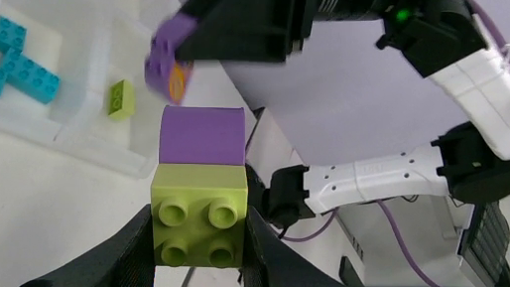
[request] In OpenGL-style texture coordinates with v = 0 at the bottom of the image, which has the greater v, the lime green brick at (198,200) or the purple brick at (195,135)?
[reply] The purple brick
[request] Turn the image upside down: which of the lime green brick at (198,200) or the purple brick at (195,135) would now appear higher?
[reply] The lime green brick
